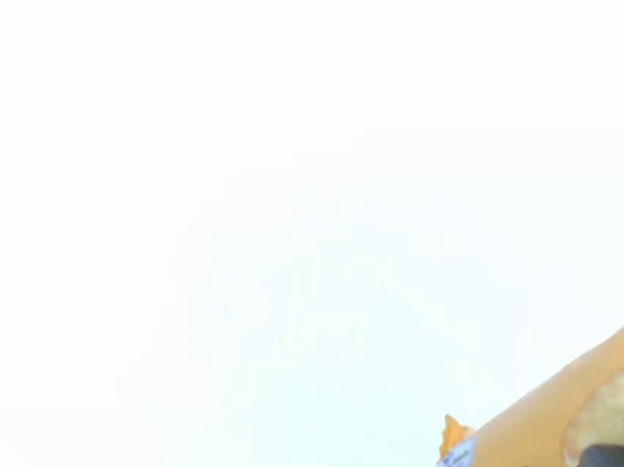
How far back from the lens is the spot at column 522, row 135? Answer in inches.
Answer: 18.4 inches.
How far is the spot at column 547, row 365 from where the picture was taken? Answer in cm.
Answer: 46.5 centimeters.
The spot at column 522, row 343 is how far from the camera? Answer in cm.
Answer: 45.7 centimeters.
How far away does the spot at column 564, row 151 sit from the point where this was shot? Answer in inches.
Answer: 18.7 inches.
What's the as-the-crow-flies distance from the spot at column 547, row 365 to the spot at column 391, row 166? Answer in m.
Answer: 0.137 meters.
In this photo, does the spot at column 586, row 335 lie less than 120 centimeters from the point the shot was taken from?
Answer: Yes.
